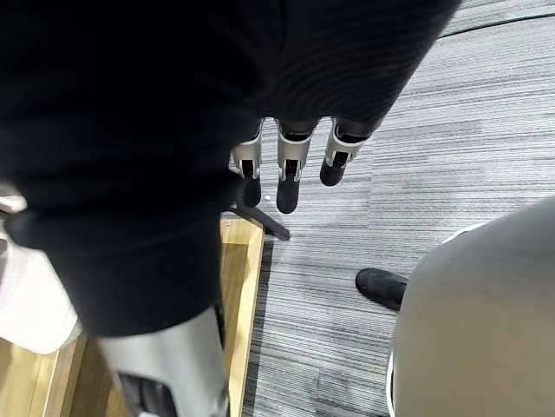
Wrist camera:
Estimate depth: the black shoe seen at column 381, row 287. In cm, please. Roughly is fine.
Looks like 51 centimeters.
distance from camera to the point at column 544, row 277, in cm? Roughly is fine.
Roughly 11 centimeters from the viewpoint.
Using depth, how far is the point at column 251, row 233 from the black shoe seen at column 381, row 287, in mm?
Around 283 millimeters, point to point.
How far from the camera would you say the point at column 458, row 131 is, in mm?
It's about 547 millimeters away.
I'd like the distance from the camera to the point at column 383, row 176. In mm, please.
It's roughly 584 millimeters from the lens.
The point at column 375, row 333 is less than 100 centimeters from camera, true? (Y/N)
Y
